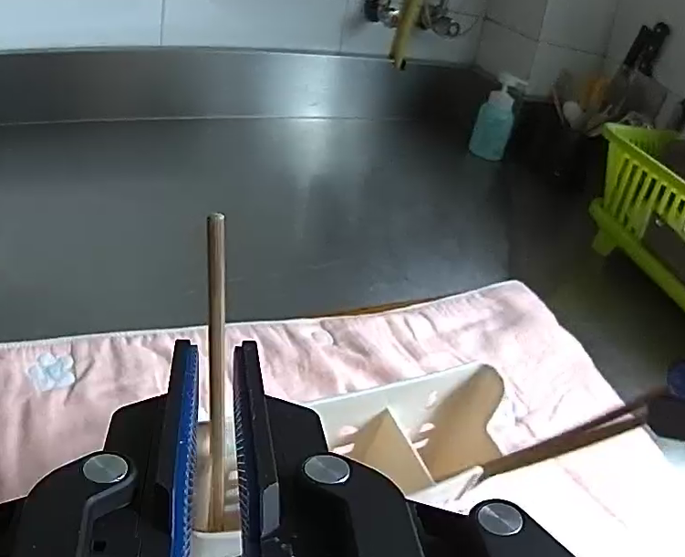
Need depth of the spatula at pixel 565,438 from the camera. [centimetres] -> 29 centimeters from the camera.
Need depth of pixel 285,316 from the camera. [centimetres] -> 55 centimeters from the camera.
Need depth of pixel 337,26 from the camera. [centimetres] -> 95 centimeters from the camera.
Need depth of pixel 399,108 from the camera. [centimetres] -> 108 centimeters from the camera.
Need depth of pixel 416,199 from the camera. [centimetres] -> 83 centimeters from the camera.
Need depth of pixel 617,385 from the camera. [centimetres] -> 57 centimeters from the camera.
